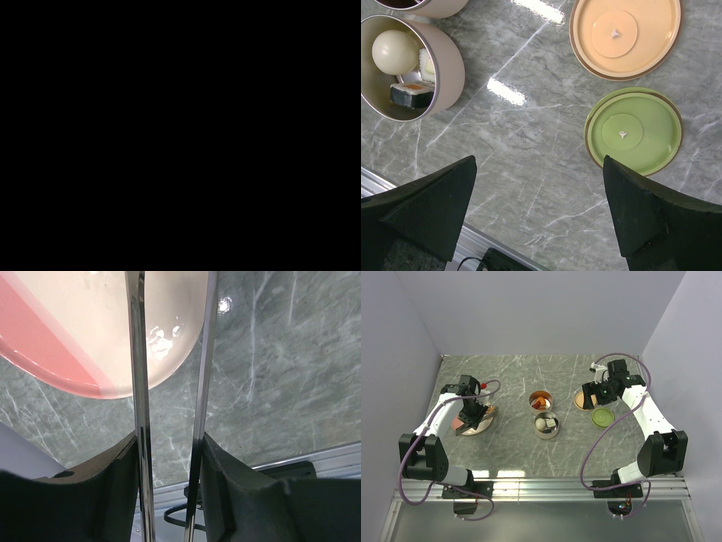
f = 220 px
Measure the sideways offset of the pink-and-white plate at (84,372) from the jaws. I need it in inches.
left 3.6
how far forward along the tool axis is the pink-and-white plate at (84,372) relative to the finger tips
I need it in inches.
3.4
